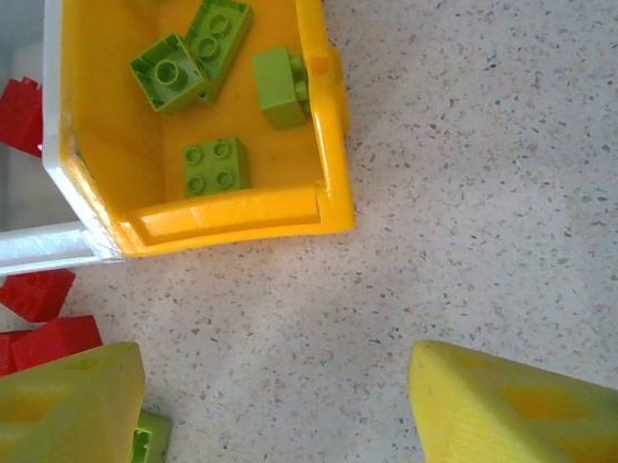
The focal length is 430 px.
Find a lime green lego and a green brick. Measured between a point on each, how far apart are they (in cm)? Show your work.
Lime green lego: at (216, 167), depth: about 22.8 cm
Green brick: at (221, 23), depth: about 25.9 cm
Gap across the image: about 9.0 cm
Depth gap = 25.9 - 22.8 = 3.1 cm
Total distance = sqrt(gap across the image^2 + depth gap^2) = sqrt(9.0^2 + 3.1^2) = 9.5 cm
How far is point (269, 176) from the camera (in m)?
0.241
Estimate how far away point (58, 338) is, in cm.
22.6
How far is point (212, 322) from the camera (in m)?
0.238
